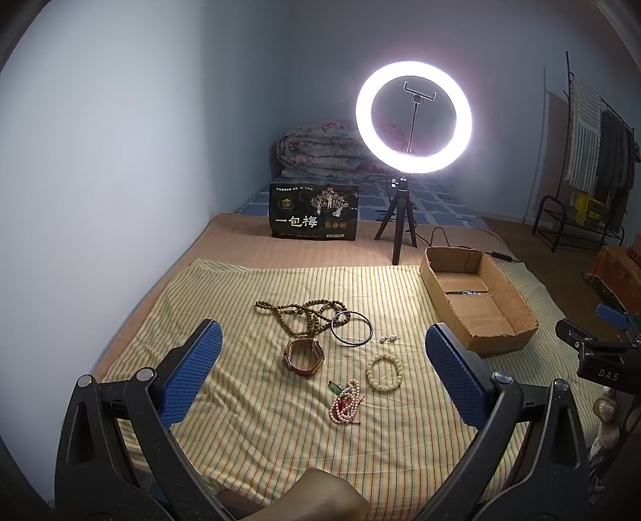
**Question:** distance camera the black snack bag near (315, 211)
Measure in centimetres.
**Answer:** 63.7 centimetres

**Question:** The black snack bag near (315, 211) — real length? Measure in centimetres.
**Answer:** 23.5 centimetres

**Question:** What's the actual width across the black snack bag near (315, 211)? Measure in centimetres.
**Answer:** 15.0 centimetres

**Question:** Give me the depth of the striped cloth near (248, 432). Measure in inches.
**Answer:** 9.1 inches

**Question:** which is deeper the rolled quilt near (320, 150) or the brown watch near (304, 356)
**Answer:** The rolled quilt

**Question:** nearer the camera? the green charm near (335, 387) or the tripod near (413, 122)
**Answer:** The green charm

